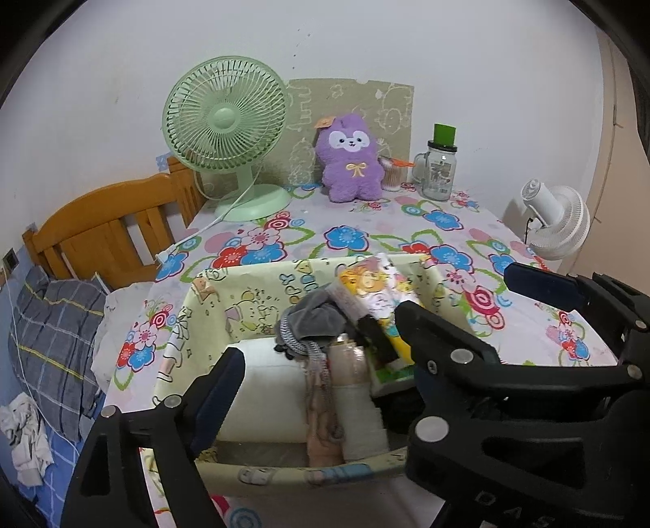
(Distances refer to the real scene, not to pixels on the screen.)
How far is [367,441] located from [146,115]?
0.787 m

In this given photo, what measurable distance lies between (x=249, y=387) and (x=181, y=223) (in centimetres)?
63.9

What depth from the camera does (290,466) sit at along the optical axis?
0.155 metres

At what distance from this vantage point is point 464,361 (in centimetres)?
6.3

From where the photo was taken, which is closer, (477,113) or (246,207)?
(246,207)

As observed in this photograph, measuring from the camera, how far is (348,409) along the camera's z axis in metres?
0.158

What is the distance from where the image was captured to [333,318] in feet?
0.520

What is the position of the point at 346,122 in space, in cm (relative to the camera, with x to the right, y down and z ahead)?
(4.6, -38.6, 50.5)

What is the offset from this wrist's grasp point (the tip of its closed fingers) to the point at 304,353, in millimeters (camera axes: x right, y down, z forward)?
(-16, 15, 42)

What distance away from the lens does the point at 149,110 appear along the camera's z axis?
40.2cm

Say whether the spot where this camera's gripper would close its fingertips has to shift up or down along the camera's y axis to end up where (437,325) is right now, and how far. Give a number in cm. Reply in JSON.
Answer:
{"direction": "up", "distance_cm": 2.0}

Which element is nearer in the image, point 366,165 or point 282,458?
point 282,458

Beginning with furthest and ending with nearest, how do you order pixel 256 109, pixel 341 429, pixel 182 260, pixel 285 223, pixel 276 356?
1. pixel 285 223
2. pixel 182 260
3. pixel 256 109
4. pixel 276 356
5. pixel 341 429

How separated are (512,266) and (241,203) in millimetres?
500

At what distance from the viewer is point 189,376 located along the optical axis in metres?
0.140

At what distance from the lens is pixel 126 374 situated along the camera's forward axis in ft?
0.691

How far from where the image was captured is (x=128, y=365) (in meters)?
0.220

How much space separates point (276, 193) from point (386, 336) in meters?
0.472

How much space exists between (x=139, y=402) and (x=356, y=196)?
0.539 meters

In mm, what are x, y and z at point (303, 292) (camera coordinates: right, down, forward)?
(-20, 7, 206)

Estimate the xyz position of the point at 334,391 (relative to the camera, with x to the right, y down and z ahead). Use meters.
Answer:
(0.005, 0.077, 0.169)

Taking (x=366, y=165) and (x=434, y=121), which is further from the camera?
(x=434, y=121)

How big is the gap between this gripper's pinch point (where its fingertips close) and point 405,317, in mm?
49

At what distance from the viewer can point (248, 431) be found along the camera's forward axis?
0.486ft

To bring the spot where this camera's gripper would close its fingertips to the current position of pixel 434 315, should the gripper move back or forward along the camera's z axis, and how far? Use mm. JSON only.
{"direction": "back", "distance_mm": 42}

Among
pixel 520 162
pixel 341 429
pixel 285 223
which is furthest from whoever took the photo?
pixel 520 162

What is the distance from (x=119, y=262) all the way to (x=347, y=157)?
793mm
